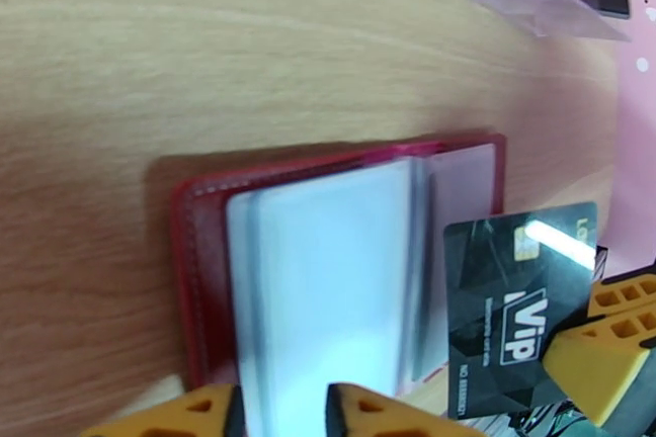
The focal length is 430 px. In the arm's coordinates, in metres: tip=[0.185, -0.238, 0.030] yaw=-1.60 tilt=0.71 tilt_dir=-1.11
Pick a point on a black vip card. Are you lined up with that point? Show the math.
Black vip card: pixel (516, 298)
Going straight down, the gripper lands at: (247, 370)
Gap right in the image ≈ 0.080 m
Gap up in the image ≈ 0.007 m
Image right, in the arm's axes = (cos(yaw), sin(yaw)) = (cos(-1.60), sin(-1.60)) = (-0.029, -1.000)
Image up, in the arm's axes = (-sin(yaw), cos(yaw)) = (1.000, -0.029)
Move = gap right × image right + gap up × image up = 0.080 × (-0.029, -1.000) + 0.007 × (1.000, -0.029) = (0.005, -0.080) m
Goal = tip + move = (0.185, -0.238) + (0.005, -0.080) = (0.190, -0.318) m
Length of the move = √(0.005² + (-0.080)²) = 0.080 m
Lined up (within 0.02 m)? 0.080 ≥ 0.02, so no
